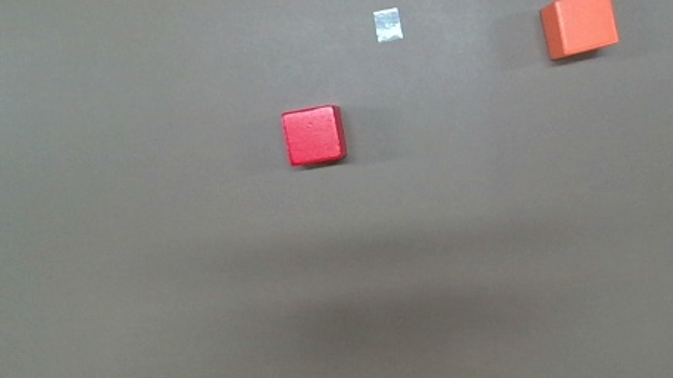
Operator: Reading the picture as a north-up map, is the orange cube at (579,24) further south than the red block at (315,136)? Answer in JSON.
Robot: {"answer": "no"}
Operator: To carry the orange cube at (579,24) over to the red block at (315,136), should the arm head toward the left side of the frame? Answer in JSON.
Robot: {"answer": "yes"}
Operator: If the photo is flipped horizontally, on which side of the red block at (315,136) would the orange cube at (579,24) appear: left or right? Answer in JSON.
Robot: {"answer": "left"}
